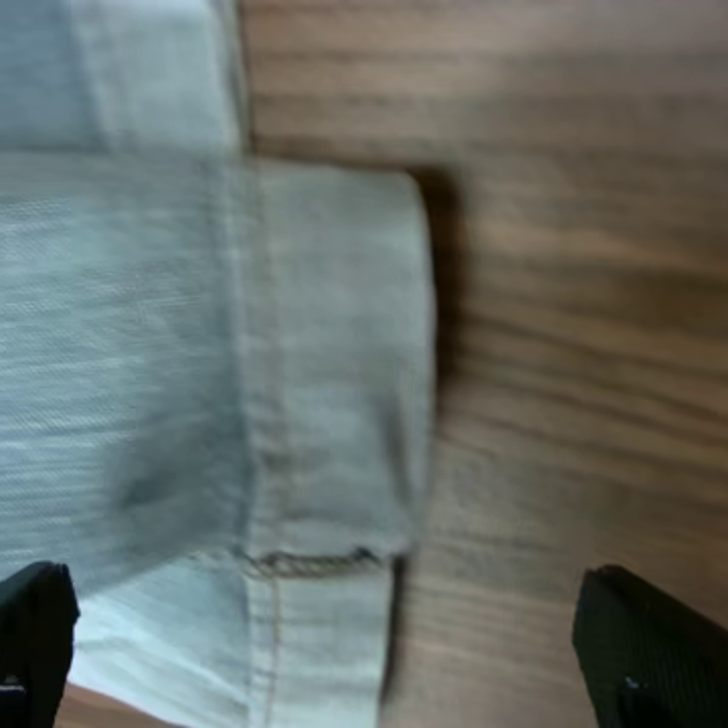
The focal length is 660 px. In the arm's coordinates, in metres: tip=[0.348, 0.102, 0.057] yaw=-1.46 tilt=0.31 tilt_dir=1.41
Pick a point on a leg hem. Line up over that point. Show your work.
Leg hem: at (330, 365)
Where the gripper would land: (407, 420)
Gap right in the picture ≈ -0.019 m
Gap up in the picture ≈ 0.012 m
Picture right, in the arm's axes = (cos(yaw), sin(yaw)) = (cos(-1.46), sin(-1.46)) = (0.111, -0.994)
Picture up, in the arm's axes = (-sin(yaw), cos(yaw)) = (0.994, 0.111)
Move = gap right × picture right + gap up × picture up = -0.019 × (0.111, -0.994) + 0.012 × (0.994, 0.111) = (0.010, 0.020) m
Goal = tip + move = (0.348, 0.102) + (0.010, 0.020) = (0.358, 0.122) m
Length of the move = √(0.010² + 0.020²) = 0.022 m
Lined up before the move (within 0.02 m)? 0.022 ≥ 0.02, so no
